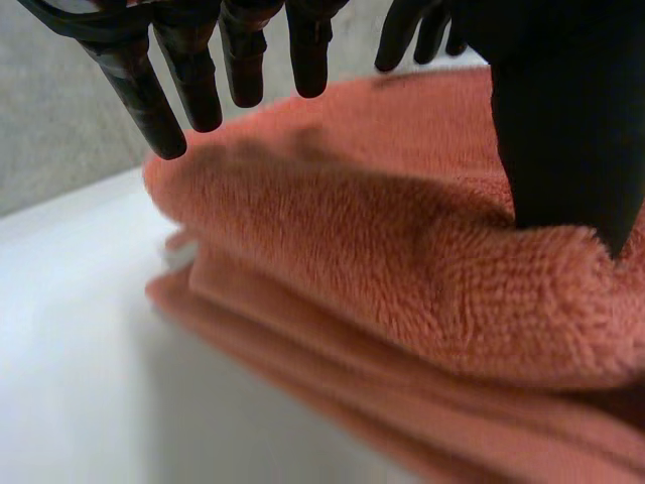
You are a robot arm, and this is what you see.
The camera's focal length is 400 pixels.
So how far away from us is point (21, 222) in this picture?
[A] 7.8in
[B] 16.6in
B

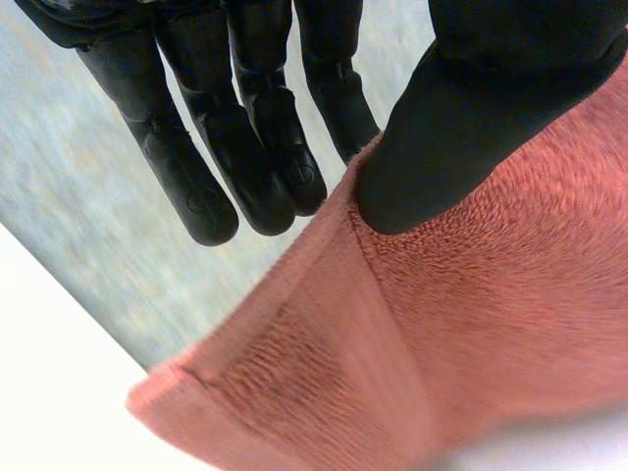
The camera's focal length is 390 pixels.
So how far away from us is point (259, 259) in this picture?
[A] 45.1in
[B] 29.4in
B

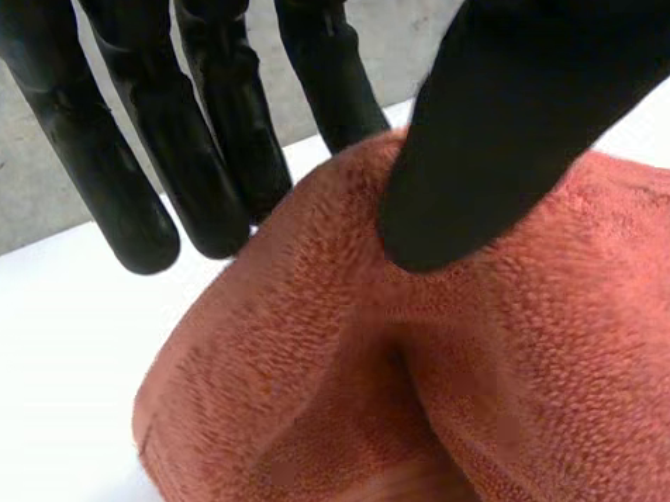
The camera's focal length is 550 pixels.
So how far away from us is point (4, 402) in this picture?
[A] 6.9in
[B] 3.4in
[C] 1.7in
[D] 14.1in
D

